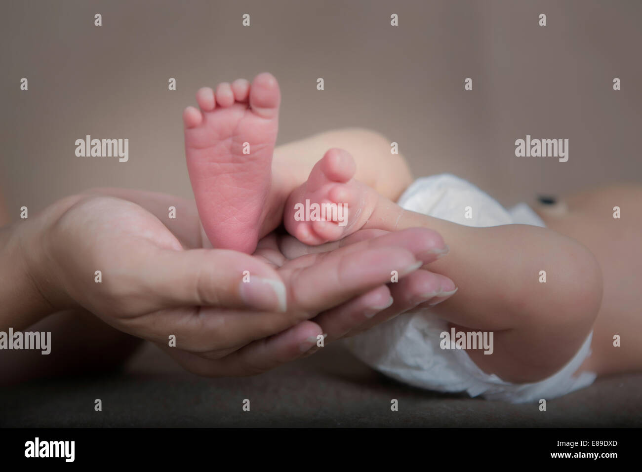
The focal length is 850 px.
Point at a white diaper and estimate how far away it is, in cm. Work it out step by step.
Location: (425, 328)
Edge pixels: (440, 174), (471, 395)
Apparent size = √((471 - 440)² + (395 - 174)²) = 223 px
Physical size ≈ 11.0 cm
Depth = focal length × physical size / apparent size = 850 × 11.0 / 223 = 41.9 cm
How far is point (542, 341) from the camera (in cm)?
38.3
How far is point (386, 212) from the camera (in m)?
0.373
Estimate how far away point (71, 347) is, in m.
0.457
